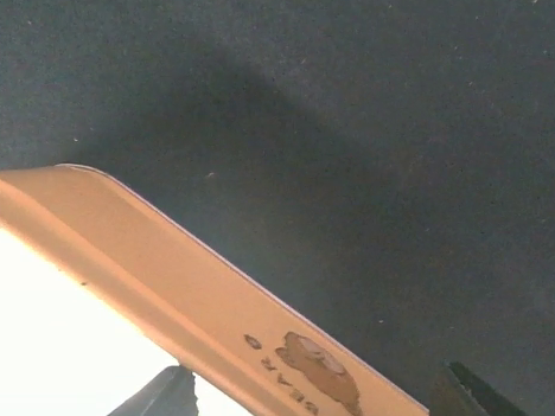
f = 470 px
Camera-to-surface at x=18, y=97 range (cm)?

12.6 cm

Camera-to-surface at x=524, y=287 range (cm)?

12.9 cm

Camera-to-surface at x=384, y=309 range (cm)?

13.0 cm

